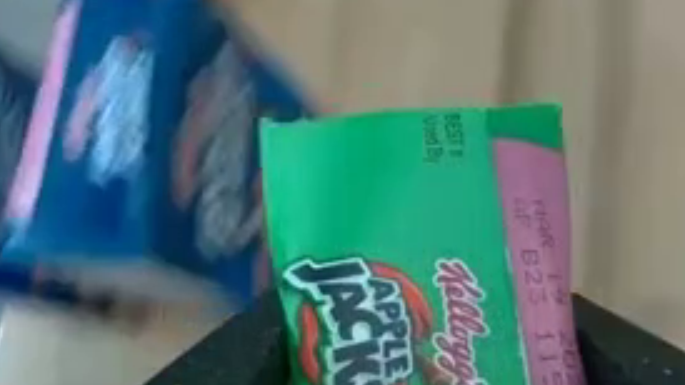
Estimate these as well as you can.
| point (368, 51) to the green box near (433, 363) depth separation (centimetres) | 23 |
| point-to-point distance point (348, 101)–the green box near (433, 363) (centimetres) | 23 |
| point (141, 93) depth (centimetres) | 19 |
| larger camera distance point (348, 101) or point (21, 223) | point (348, 101) |
